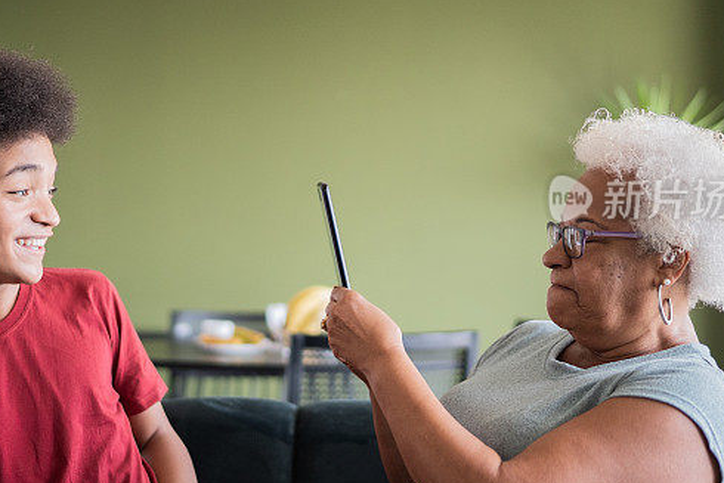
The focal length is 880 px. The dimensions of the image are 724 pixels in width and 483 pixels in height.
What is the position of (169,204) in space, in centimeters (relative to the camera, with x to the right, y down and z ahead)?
(-93, -18, 420)

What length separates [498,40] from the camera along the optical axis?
4191 mm

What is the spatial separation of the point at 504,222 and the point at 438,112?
0.60 m

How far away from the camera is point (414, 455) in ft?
3.58

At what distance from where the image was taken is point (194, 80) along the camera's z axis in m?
4.19

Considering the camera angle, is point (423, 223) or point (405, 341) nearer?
point (405, 341)

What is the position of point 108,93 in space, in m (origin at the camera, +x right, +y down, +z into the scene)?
(-1.23, -0.72, 4.17)

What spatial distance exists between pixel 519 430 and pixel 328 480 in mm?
615

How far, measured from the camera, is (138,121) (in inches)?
165

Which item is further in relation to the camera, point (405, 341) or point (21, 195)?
point (405, 341)

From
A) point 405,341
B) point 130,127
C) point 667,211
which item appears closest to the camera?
point 667,211

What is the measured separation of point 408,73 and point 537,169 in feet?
2.47

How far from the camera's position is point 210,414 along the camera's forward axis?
1.78 metres

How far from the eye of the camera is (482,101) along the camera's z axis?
4.20 metres

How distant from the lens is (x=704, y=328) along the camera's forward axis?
13.7 feet

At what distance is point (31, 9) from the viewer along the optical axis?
13.7ft

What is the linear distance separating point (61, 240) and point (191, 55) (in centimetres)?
109

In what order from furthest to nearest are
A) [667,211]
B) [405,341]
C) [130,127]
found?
[130,127] → [405,341] → [667,211]

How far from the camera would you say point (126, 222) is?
4.19 m

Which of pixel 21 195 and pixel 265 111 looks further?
pixel 265 111

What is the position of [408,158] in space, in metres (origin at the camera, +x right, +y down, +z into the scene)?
(0.22, -0.39, 4.20)

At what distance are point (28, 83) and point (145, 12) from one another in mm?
3008

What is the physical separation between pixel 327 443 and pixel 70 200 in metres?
2.81
